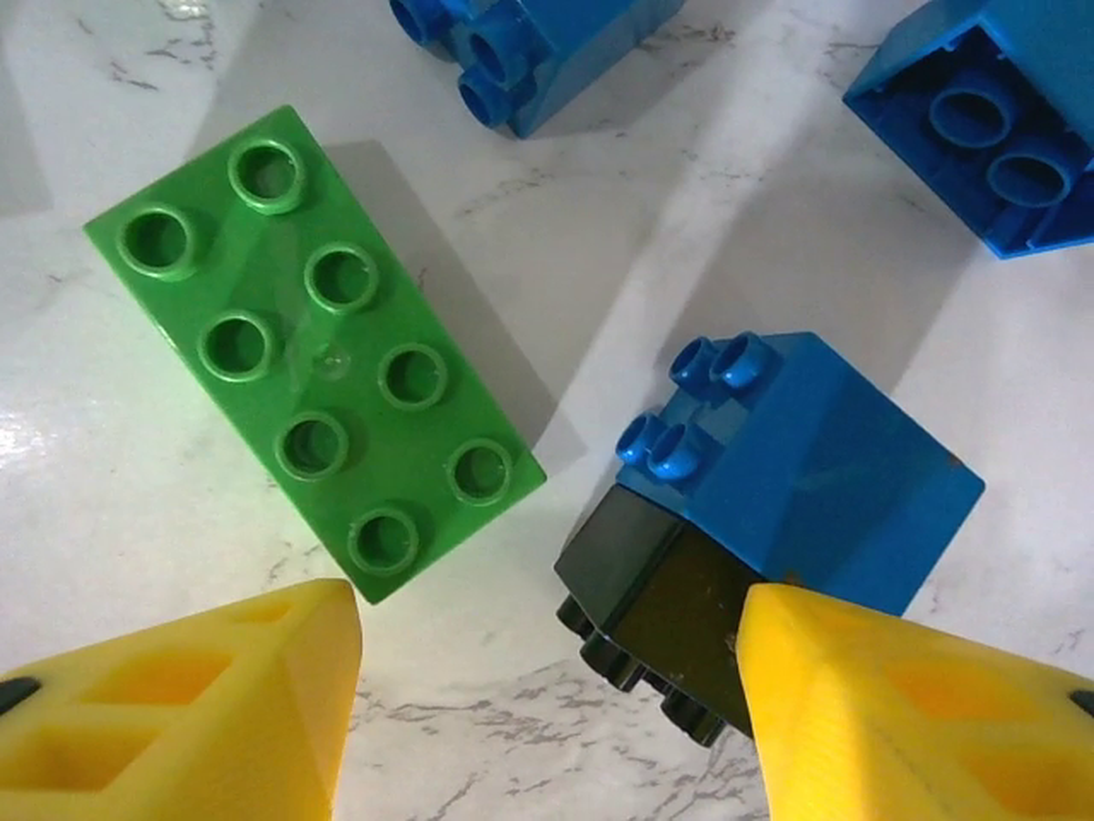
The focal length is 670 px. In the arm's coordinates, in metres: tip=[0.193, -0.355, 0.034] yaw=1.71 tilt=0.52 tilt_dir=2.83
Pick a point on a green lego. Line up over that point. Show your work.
Green lego: at (248, 252)
Going straight down, the gripper lands at: (519, 568)
Error right in the image ≈ -0.040 m
Error up in the image ≈ 0.049 m
Image right, in the arm's axes = (cos(yaw), sin(yaw)) = (cos(1.71), sin(1.71)) = (-0.139, 0.990)
Image up, in the arm's axes = (-sin(yaw), cos(yaw)) = (-0.990, -0.139)
Move = error right × image right + error up × image up = -0.040 × (-0.139, 0.990) + 0.049 × (-0.990, -0.139) = (-0.043, -0.046) m
Goal = tip + move = (0.193, -0.355) + (-0.043, -0.046) = (0.150, -0.401) m
Distance to move = √((-0.043)² + (-0.046)²) = 0.063 m
Lined up before moving (within 0.02 m)? 0.063 ≥ 0.02, so no
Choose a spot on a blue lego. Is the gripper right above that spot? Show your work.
Blue lego: at (975, 89)
Going straight down, the gripper lands at: (519, 568)
Error right in the image ≈ 0.070 m
Error up in the image ≈ 0.080 m
Image right, in the arm's axes = (cos(yaw), sin(yaw)) = (cos(1.71), sin(1.71)) = (-0.139, 0.990)
Image up, in the arm's axes = (-sin(yaw), cos(yaw)) = (-0.990, -0.139)
Move = error right × image right + error up × image up = 0.070 × (-0.139, 0.990) + 0.080 × (-0.990, -0.139) = (-0.089, 0.058) m
Goal = tip + move = (0.193, -0.355) + (-0.089, 0.058) = (0.104, -0.297) m
Distance to move = √((-0.089)² + 0.058²) = 0.106 m
Lined up (within 0.02 m)? 0.106 ≥ 0.02, so no
